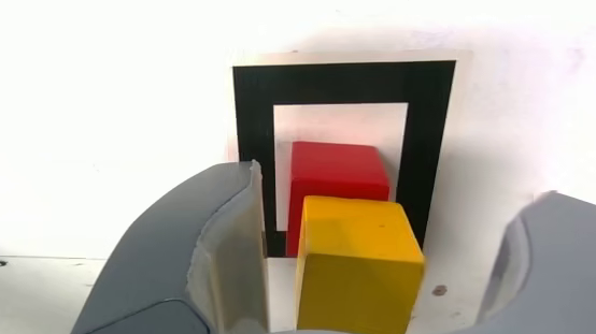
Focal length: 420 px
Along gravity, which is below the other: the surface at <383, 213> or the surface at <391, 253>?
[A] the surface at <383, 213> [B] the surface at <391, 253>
[A]
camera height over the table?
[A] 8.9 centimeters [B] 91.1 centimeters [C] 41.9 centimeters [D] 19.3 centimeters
[D]
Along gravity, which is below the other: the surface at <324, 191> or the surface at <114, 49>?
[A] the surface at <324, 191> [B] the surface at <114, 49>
[B]
